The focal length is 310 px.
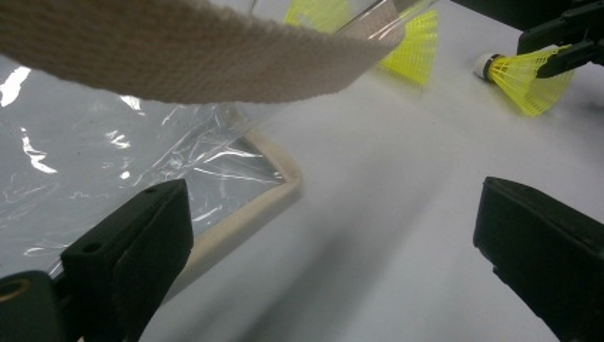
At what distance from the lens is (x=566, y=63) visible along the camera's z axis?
27.3 centimetres

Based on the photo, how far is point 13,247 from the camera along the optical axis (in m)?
0.13

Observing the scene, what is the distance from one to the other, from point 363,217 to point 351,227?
0.037 ft

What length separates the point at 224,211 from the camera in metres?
0.16

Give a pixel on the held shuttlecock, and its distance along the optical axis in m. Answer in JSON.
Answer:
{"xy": [526, 79], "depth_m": 0.289}

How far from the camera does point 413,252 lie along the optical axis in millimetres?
167

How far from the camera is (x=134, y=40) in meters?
0.04

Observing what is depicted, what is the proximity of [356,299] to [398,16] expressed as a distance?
0.12 metres

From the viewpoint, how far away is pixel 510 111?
0.978 ft

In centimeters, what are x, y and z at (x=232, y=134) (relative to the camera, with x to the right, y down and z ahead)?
(-4.1, -2.2, 18.4)

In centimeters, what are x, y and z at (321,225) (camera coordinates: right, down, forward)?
(1.0, 2.9, 16.6)

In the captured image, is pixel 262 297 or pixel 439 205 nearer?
pixel 262 297

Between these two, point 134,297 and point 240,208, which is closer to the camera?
point 134,297

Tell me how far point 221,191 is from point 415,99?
0.20 m

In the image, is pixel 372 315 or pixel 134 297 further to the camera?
pixel 372 315

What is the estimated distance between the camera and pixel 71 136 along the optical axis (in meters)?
0.17

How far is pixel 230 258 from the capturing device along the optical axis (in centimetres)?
14.4

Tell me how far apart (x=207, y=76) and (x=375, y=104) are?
22.2 cm
